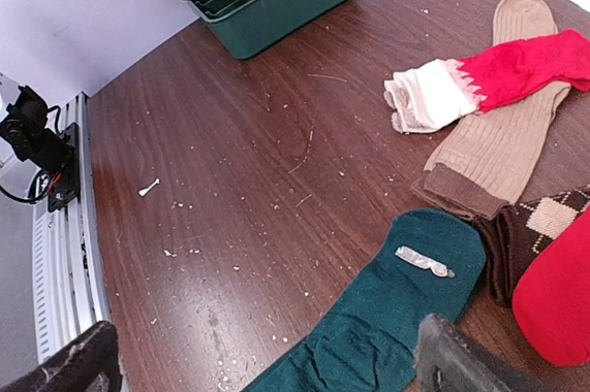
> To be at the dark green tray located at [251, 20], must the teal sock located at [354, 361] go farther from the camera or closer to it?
Farther
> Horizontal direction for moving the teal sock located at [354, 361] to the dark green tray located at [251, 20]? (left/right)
Left
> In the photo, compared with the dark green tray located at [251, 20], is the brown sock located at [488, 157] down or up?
Down
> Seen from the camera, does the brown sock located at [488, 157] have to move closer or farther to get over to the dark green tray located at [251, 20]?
Farther
